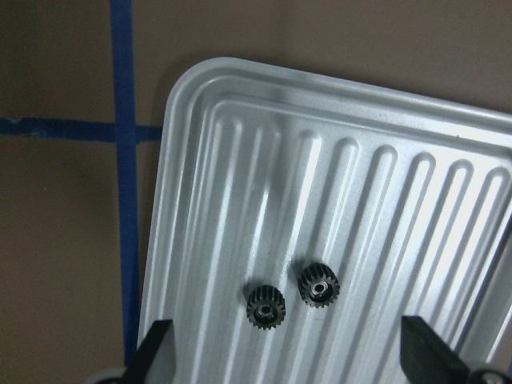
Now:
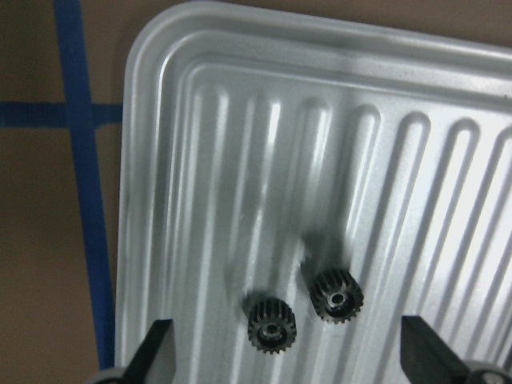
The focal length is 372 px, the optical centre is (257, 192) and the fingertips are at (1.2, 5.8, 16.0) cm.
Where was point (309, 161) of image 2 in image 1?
[302, 178]
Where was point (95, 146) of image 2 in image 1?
[135, 157]
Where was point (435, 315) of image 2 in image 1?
[398, 306]
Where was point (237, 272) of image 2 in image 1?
[240, 262]
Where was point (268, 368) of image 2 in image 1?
[261, 342]
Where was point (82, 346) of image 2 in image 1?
[111, 317]
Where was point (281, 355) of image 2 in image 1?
[272, 332]
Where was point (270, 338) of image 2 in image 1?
[264, 316]
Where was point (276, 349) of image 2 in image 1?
[268, 325]
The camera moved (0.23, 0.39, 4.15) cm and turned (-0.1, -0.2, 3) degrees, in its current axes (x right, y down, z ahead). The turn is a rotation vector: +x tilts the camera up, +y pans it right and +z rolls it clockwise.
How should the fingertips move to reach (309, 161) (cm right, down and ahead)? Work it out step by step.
Match in image 1: (302, 178)
Lens distortion: small
With the camera's turn undone = (302, 178) rotated by (0.1, 0.2, -3) degrees = (303, 175)
Parallax in y = 175 − 161 = 14 px
Pixels from centre = 175 − 192 = -17 px
Depth = (focal length × move down − pixels from centre × move ahead) ÷ parallax = (372 × 0.39 − (-17) × 4.15) ÷ 14 = (145.08 − (-70.55)) ÷ 14 = 215.63 ÷ 14 = 15.4 cm
Right of the camera = (x − centre x) × depth ÷ focal length = (309 − 257) × 15.4 ÷ 372 = 2.2 cm
Down from the camera = (y − centre y) × depth ÷ focal length = (161 − 192) × 15.4 ÷ 372 = -1.3 cm
From the fingertips = (right, down, depth) − fingertips = (2.2, -1.3, 15.4) − (1.2, 5.8, 16.0) = (1.0, -7.1, -0.6) cm
If I closed now, would that point be between the fingertips? no
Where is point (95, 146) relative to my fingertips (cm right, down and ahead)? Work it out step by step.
Match in image 1: (135, 157)
Lens distortion: small
With the camera's turn undone = (135, 157) rotated by (0.1, 0.2, -3) degrees = (135, 163)
Parallax in x = 135 − 95 = 40 px
Pixels from centre = 135 − 257 = -122 px
Depth = (focal length × move right − pixels from centre × move ahead) ÷ parallax = (372 × 0.23 − (-122) × 4.15) ÷ 40 = (85.56 − (-506.3)) ÷ 40 = 591.86 ÷ 40 = 14.8 cm
Right of the camera = (x − centre x) × depth ÷ focal length = (95 − 257) × 14.8 ÷ 372 = -6.4 cm
Down from the camera = (y − centre y) × depth ÷ focal length = (146 − 192) × 14.8 ÷ 372 = -1.8 cm
From the fingertips = (right, down, depth) − fingertips = (-6.4, -1.8, 14.8) − (1.2, 5.8, 16.0) = (-7.6, -7.6, -1.2) cm
If I closed now, would that point be between the fingertips? no
